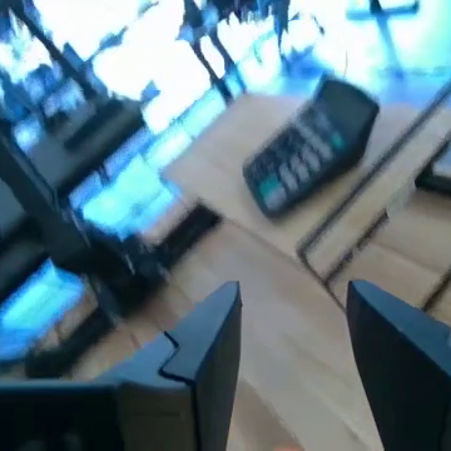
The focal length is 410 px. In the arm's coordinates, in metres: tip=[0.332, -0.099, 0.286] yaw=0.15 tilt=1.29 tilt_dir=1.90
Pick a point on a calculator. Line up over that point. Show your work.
Calculator: at (313, 144)
Where the gripper would land: below the image
Gap right in the image ≈ -0.023 m
Gap up in the image ≈ 0.279 m
Image right, in the arm's axes = (cos(yaw), sin(yaw)) = (cos(0.15), sin(0.15)) = (0.989, 0.149)
Image up, in the arm's axes = (-sin(yaw), cos(yaw)) = (-0.149, 0.989)
Move = gap right × image right + gap up × image up = -0.023 × (0.989, 0.149) + 0.279 × (-0.149, 0.989) = (-0.064, 0.273) m
Target = tip + move = (0.332, -0.099) + (-0.064, 0.273) = (0.268, 0.174) m
Distance to move = √((-0.064)² + 0.273²) = 0.280 m
Lined up before moving (within 0.02 m)? 0.280 ≥ 0.02, so no
